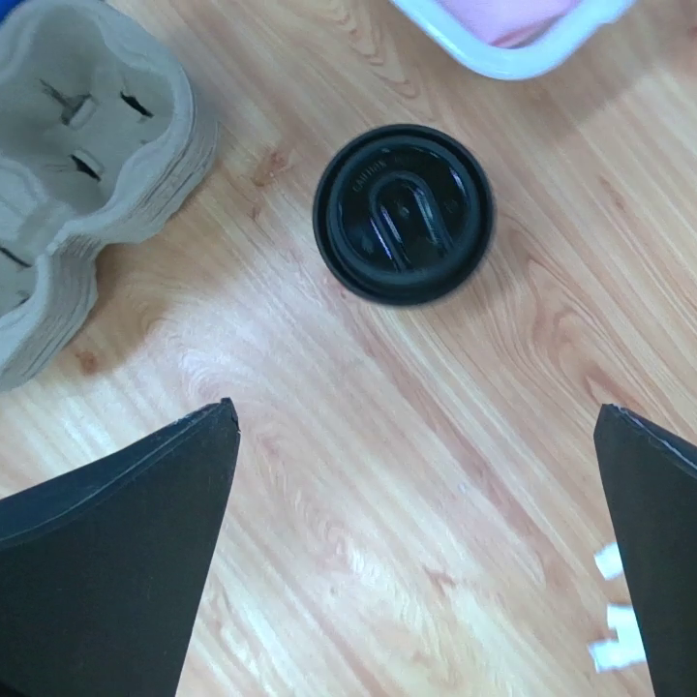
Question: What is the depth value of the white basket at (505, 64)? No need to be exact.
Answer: 29 cm

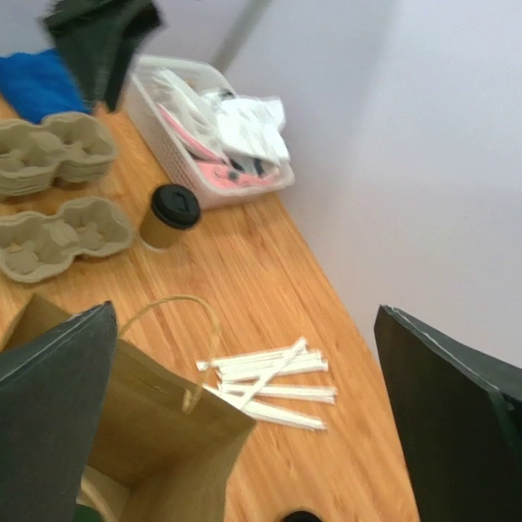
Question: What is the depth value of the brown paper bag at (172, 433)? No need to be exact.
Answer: 44 cm

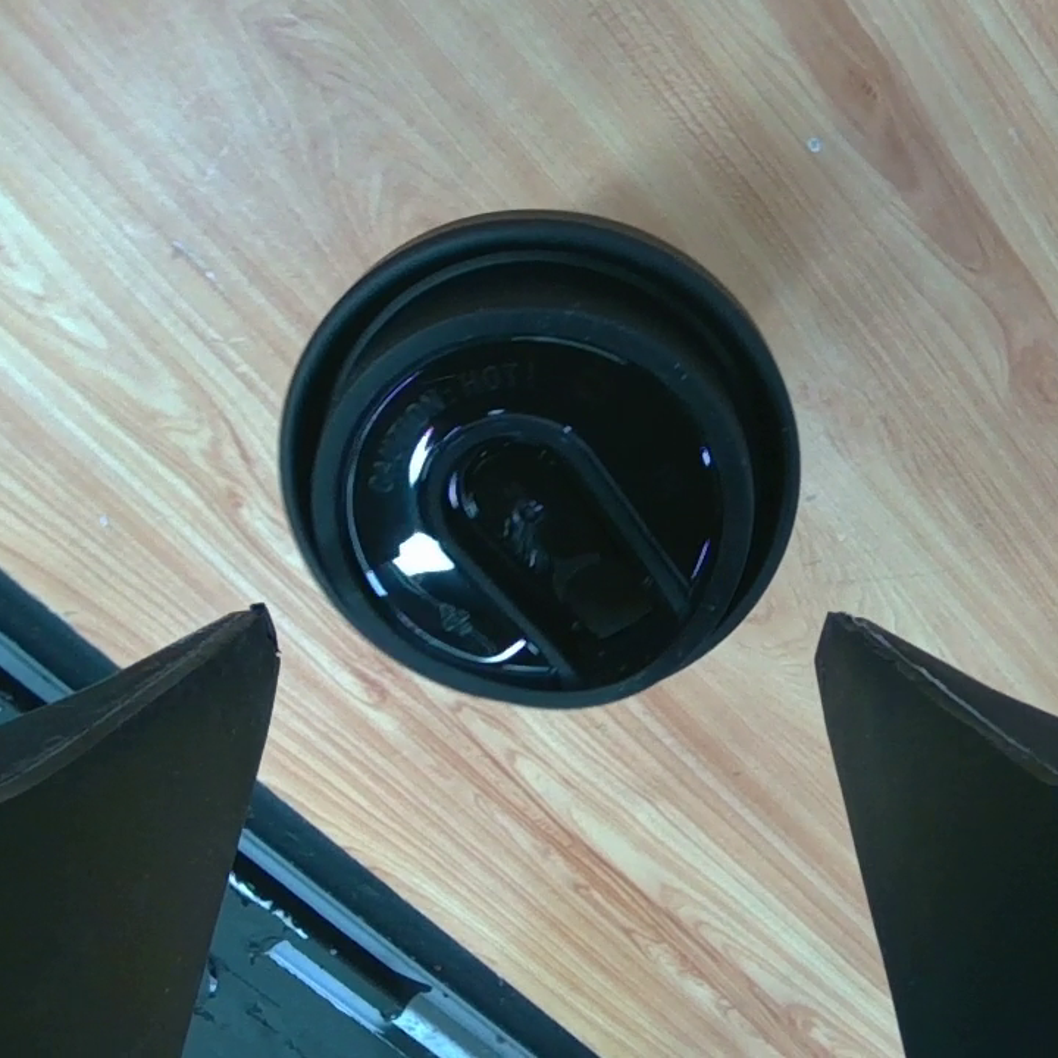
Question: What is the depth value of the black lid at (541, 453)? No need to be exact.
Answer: 14 cm

